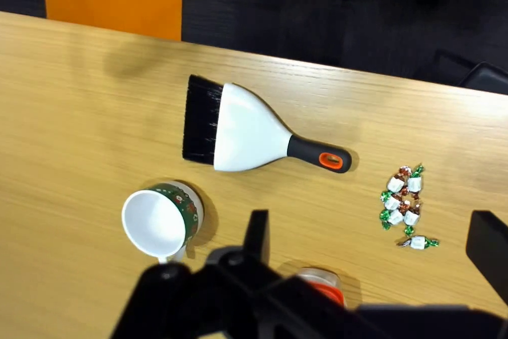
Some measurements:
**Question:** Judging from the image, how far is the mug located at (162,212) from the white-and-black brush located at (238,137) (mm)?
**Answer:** 212 millimetres

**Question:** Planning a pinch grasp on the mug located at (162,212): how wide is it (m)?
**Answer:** 0.128 metres

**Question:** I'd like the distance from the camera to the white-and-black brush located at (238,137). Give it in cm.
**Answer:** 61.5 centimetres

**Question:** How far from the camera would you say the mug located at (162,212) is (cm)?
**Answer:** 68.5 centimetres

